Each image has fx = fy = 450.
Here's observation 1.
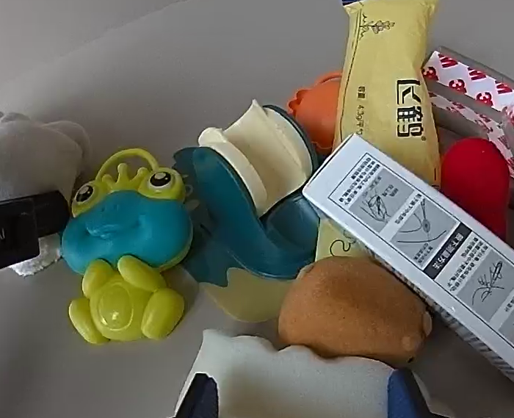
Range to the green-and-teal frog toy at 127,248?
~16.2 centimetres
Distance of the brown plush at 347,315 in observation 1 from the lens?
~12.5 centimetres
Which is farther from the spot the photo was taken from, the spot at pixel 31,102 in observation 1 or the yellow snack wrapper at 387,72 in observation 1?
the spot at pixel 31,102 in observation 1
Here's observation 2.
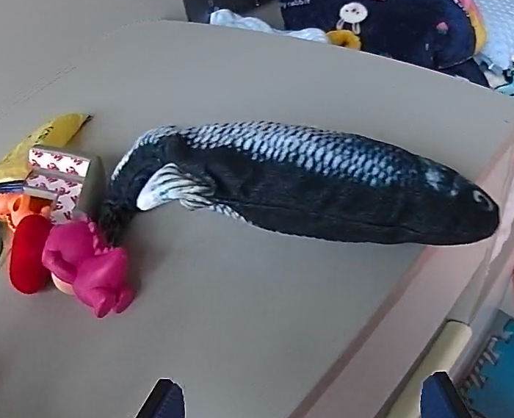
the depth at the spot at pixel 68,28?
~51.0 centimetres
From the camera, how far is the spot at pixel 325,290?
~22.0 centimetres
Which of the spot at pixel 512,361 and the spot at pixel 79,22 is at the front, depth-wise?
the spot at pixel 79,22
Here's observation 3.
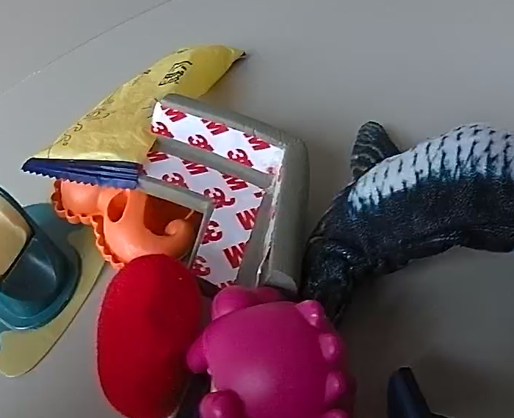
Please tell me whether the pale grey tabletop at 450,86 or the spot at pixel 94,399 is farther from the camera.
the pale grey tabletop at 450,86
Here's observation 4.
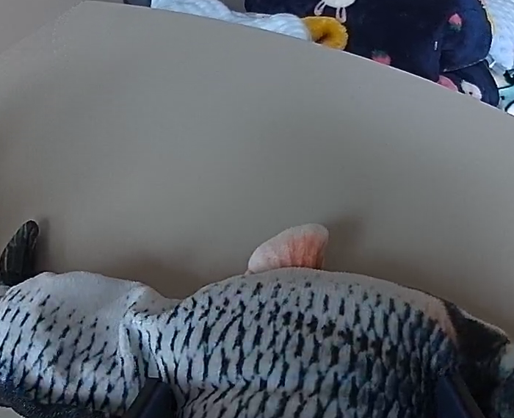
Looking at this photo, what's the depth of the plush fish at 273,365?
~9.3 centimetres
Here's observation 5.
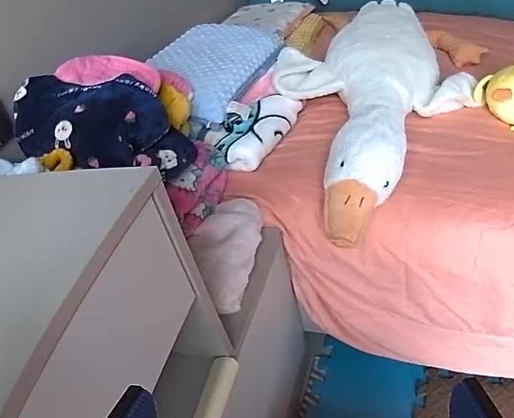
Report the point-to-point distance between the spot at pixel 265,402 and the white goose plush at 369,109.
~58.6 centimetres
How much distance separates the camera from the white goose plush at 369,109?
~83.9 centimetres
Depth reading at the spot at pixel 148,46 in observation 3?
~31.7 centimetres
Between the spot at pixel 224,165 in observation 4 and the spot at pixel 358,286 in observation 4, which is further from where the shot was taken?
the spot at pixel 224,165 in observation 4
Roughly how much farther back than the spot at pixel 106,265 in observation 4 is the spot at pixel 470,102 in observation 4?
~4.6 centimetres
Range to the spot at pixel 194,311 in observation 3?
~11.7 centimetres
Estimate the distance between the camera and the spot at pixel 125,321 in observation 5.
~39.4 centimetres
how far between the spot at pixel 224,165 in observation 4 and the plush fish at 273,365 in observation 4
~13.5 centimetres
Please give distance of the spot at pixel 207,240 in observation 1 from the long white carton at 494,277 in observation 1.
~11.5 centimetres
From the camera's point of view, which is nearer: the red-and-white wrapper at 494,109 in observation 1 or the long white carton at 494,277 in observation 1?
the long white carton
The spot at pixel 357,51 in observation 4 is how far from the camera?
~41.8 centimetres
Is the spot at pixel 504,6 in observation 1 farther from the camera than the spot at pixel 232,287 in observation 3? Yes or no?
yes
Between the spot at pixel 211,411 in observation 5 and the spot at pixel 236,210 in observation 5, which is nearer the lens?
the spot at pixel 211,411 in observation 5
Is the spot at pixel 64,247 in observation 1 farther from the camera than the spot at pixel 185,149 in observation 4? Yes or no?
no
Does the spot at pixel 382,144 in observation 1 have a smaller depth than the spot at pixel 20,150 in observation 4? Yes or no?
yes
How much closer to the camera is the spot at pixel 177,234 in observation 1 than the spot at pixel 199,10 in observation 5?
128.9 centimetres
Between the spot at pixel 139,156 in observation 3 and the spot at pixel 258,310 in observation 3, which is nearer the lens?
the spot at pixel 258,310 in observation 3
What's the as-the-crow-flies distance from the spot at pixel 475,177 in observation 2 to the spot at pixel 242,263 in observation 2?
~15.2 centimetres
